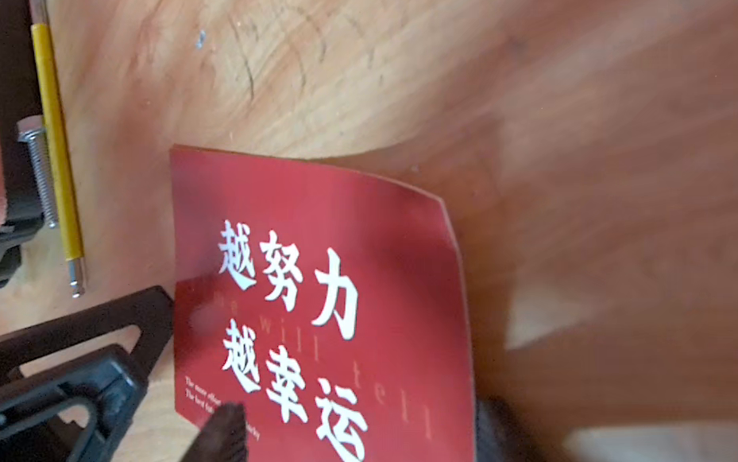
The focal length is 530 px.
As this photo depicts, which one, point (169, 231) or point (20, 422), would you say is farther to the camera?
point (169, 231)

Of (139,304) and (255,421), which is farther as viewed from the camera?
(139,304)

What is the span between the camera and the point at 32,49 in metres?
0.353

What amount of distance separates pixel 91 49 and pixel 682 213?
286 millimetres

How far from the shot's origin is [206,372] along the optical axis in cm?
20.0

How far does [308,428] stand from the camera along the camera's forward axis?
0.152 metres

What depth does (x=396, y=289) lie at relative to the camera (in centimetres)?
11.6

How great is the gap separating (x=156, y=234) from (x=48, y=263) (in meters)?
0.227

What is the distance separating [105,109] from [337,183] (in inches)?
7.52

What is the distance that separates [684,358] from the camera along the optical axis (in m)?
0.077

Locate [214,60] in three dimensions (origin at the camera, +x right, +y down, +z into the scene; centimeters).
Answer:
(-5.1, -5.2, 16.8)

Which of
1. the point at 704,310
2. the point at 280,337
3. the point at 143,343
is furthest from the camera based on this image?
the point at 143,343

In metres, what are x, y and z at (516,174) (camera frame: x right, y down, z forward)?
(0.025, -0.009, 0.091)

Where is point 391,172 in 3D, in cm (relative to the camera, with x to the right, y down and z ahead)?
(0.5, -1.2, 11.4)

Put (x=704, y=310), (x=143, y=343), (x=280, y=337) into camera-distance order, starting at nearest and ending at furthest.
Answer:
(x=704, y=310)
(x=280, y=337)
(x=143, y=343)

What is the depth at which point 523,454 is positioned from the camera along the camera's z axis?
0.087 meters

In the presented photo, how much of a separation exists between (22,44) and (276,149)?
31.1 centimetres

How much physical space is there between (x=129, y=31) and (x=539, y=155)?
20.4cm

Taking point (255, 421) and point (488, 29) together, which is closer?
point (488, 29)

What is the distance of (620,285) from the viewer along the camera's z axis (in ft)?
0.268

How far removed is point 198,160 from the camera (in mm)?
184

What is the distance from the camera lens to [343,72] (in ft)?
0.394

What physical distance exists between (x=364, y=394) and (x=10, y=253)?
441 millimetres
